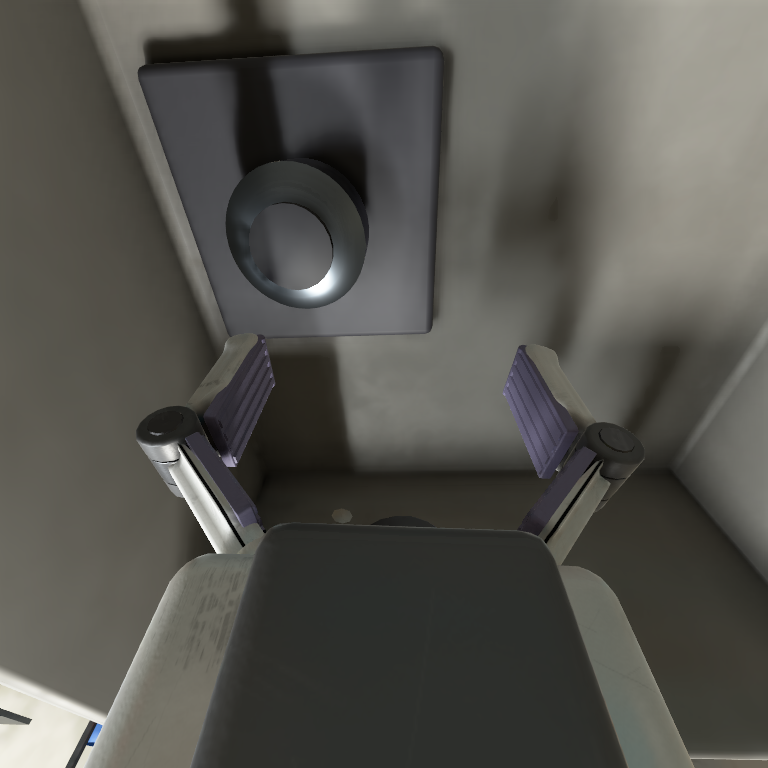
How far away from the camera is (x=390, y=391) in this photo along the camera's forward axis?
25.1 cm

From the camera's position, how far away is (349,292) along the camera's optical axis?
19.3cm

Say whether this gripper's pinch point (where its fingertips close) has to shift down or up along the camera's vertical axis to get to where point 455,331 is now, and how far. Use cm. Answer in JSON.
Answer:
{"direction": "up", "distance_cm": 2.6}

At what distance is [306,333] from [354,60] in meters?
0.129

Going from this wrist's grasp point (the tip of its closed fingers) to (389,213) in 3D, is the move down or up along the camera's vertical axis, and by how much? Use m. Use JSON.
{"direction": "up", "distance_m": 0.077}

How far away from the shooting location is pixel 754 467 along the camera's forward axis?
0.227 m

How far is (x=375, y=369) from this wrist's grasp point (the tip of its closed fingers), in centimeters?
10.4

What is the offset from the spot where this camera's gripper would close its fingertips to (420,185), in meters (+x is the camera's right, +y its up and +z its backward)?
(0.015, 0.087, -0.025)

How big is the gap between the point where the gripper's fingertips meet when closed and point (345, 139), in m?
0.105

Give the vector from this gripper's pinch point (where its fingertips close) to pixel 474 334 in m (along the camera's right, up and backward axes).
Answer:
(0.057, 0.024, -0.086)

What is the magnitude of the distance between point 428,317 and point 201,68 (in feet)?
0.492

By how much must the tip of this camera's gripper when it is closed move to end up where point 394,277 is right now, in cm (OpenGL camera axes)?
(0.3, 5.1, -5.1)

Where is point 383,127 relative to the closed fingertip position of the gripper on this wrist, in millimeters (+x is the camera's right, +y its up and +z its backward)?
(-3, 105, -12)

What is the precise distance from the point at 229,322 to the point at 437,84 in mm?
160

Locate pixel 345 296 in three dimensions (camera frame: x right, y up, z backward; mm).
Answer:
(-22, 51, -194)

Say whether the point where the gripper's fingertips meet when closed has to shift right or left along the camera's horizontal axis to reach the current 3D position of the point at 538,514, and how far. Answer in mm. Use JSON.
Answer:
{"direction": "right", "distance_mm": 32}

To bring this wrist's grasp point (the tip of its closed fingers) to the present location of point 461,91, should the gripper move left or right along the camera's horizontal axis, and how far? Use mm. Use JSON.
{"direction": "right", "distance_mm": 32}

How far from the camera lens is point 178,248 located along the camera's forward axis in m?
0.192

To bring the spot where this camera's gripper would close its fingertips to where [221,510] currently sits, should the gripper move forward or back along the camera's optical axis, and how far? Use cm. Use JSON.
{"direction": "back", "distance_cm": 6.3}

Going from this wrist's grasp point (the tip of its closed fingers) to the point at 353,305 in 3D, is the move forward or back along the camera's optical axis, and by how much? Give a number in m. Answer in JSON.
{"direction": "forward", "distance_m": 0.061}
